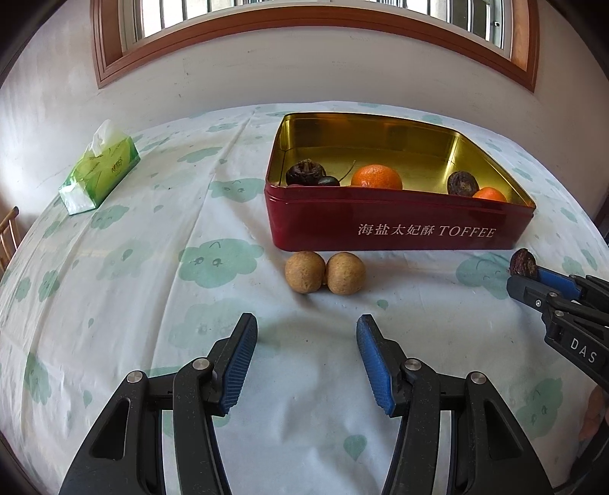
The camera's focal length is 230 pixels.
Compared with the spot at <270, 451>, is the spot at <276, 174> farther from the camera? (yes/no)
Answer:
yes
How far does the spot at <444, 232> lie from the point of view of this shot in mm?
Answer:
150
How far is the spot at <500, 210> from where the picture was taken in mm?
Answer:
130
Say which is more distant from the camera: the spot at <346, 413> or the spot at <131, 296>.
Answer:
spot at <131, 296>
